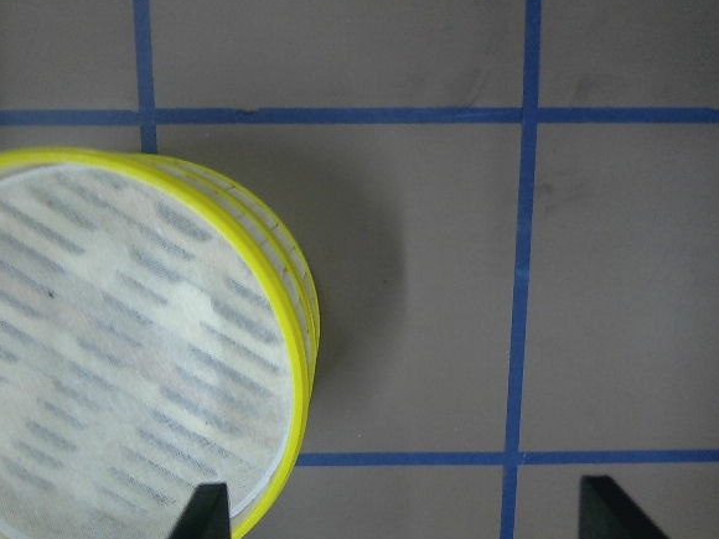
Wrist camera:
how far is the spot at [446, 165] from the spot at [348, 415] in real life 7.2 inches.
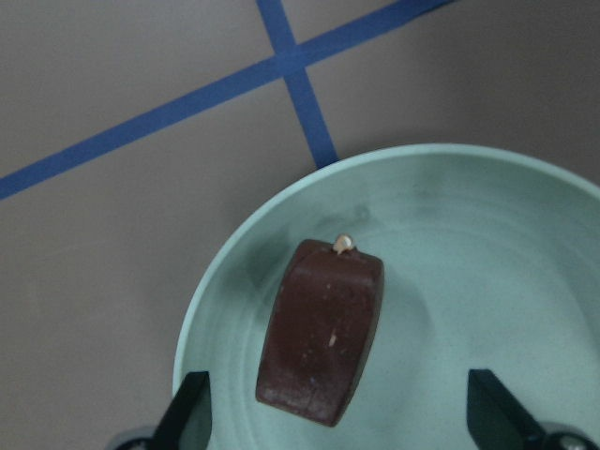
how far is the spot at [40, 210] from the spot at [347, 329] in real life 6.4 inches.
